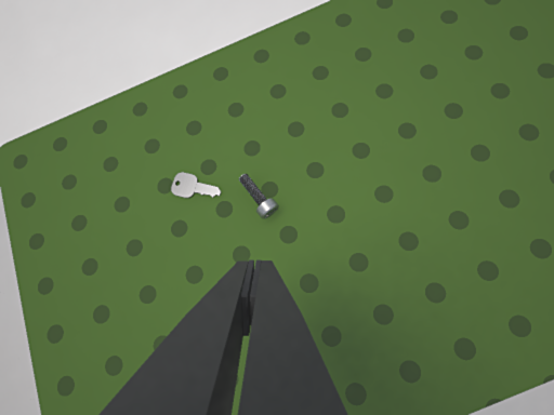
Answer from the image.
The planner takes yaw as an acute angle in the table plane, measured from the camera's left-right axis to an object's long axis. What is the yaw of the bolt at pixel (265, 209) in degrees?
53

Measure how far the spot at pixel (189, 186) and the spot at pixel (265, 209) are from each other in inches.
2.5

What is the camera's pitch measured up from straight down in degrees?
16

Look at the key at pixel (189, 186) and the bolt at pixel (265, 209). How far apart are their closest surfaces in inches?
0.7

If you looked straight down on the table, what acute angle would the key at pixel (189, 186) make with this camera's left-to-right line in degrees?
16

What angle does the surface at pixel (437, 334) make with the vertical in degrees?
90

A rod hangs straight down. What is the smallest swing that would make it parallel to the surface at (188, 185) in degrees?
90

